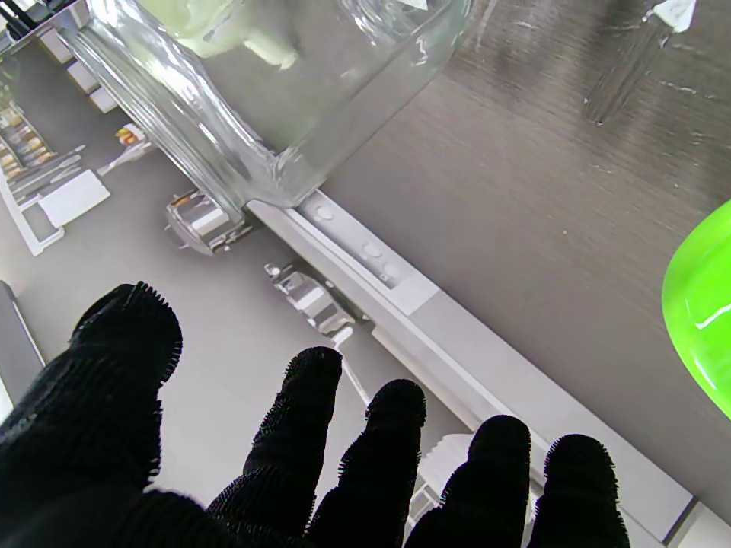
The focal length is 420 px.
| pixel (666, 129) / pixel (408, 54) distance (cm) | 10.4 |
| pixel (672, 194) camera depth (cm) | 18.4 |
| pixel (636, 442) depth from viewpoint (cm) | 40.7 |
